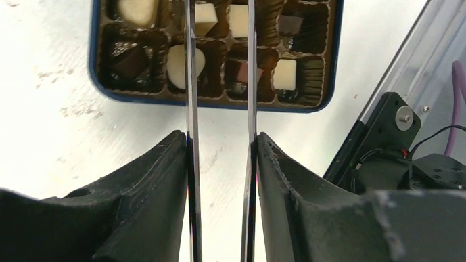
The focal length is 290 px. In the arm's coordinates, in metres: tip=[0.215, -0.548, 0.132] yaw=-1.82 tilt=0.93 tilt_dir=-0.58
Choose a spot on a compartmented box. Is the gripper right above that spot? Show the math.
Compartmented box: pixel (137, 32)
Going straight down, the gripper lands at: (174, 119)
Offset right in the picture: about -0.034 m
Offset up in the picture: about 0.065 m
Picture right, in the arm's axes = (cos(yaw), sin(yaw)) = (cos(-1.82), sin(-1.82)) = (-0.247, -0.969)
Picture up, in the arm's axes = (-sin(yaw), cos(yaw)) = (0.969, -0.247)
Move = offset right * picture right + offset up * picture up = -0.034 * (-0.247, -0.969) + 0.065 * (0.969, -0.247) = (0.071, 0.017) m
Target = tip + move = (0.215, -0.548) + (0.071, 0.017) = (0.286, -0.531) m
Length of the move = sqrt(0.071^2 + 0.017^2) = 0.073 m
Lined up (within 0.02 m)? 0.073 >= 0.02, so no
